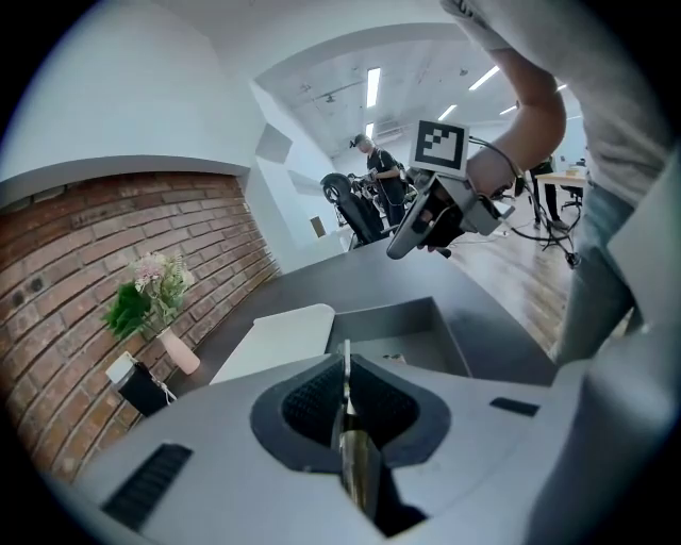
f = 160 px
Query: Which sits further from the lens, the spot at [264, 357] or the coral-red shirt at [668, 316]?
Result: I can't see the coral-red shirt here.
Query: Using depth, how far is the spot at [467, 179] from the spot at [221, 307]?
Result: Just about 32.3 inches.
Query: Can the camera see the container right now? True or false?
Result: true
